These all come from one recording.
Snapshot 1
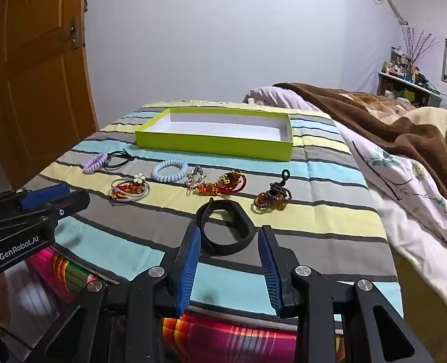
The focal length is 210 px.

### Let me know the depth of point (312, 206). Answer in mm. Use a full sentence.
From the look of it, point (312, 206) is 238 millimetres from the camera.

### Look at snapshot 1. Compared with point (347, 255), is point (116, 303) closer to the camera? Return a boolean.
True

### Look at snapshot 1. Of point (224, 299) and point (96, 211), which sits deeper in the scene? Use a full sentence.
Comparing how far point (224, 299) and point (96, 211) are from the camera, the farther is point (96, 211).

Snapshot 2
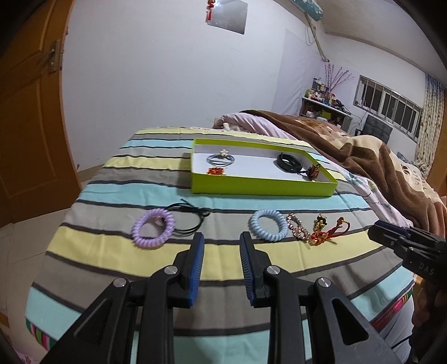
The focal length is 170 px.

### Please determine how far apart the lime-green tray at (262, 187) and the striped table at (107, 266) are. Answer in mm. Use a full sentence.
A string stretched from the lime-green tray at (262, 187) to the striped table at (107, 266) would measure 237 millimetres.

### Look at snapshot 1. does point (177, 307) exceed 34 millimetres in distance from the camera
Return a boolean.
True

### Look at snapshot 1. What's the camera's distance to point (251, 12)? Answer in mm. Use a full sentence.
Looking through the camera, point (251, 12) is about 1128 millimetres away.

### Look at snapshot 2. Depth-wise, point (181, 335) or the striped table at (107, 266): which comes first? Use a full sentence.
Of the two, point (181, 335) and the striped table at (107, 266), the one nearest the camera is point (181, 335).

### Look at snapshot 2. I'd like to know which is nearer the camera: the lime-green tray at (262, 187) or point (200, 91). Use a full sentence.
Of the lime-green tray at (262, 187) and point (200, 91), the shallower in depth is the lime-green tray at (262, 187).

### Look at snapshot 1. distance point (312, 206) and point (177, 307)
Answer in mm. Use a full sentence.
The distance separating point (312, 206) and point (177, 307) is roughly 213 millimetres.

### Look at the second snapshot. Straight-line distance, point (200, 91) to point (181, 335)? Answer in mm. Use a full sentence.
The Euclidean distance from point (200, 91) to point (181, 335) measures 1487 millimetres.

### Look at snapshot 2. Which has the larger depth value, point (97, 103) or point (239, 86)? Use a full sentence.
Of the two, point (97, 103) and point (239, 86), the farther is point (239, 86).

